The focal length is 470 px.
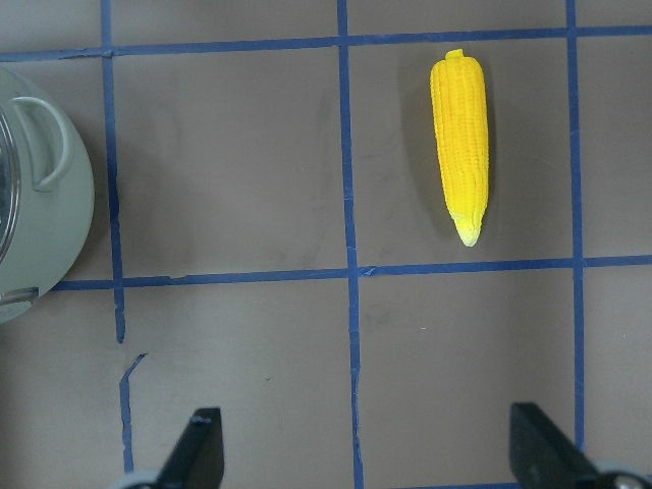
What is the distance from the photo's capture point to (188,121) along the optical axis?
0.483 meters

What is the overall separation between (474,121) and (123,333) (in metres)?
0.410

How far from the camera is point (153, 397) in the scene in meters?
0.497

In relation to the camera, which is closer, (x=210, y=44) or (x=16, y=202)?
(x=16, y=202)

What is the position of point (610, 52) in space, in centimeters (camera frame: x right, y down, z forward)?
(29.0, -19.8, 48.2)

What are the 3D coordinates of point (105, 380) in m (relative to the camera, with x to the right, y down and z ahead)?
(-0.233, 0.141, 0.496)

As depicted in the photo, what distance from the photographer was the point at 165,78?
480mm

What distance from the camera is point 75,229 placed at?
42.3 centimetres

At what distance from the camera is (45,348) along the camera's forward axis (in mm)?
493

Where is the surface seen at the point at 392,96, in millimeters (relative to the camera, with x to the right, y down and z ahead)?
(67, -153, 483)

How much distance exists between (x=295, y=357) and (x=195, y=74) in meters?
0.308

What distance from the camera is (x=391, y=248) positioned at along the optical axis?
0.491 m

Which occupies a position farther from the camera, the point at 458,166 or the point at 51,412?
the point at 51,412

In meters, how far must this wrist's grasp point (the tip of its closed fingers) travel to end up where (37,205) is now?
0.325

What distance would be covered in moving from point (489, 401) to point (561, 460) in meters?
0.420

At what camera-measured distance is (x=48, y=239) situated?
38.9 centimetres

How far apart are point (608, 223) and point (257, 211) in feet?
1.199

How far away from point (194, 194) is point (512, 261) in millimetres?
338

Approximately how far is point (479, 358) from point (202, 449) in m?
0.426

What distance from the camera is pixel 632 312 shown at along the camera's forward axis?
0.496 meters

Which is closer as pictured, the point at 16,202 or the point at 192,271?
the point at 16,202

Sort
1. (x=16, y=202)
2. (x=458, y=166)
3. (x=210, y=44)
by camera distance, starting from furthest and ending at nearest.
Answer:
1. (x=210, y=44)
2. (x=458, y=166)
3. (x=16, y=202)

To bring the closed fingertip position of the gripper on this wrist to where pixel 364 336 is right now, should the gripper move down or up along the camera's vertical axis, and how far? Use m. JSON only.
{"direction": "down", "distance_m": 0.037}

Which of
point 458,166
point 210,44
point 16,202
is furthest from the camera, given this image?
point 210,44

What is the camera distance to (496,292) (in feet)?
1.622

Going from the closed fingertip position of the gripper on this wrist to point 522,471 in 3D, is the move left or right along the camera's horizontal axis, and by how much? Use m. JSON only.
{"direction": "right", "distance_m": 0.044}

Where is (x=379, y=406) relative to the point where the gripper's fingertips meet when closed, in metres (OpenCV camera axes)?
(0.043, 0.112, 0.339)
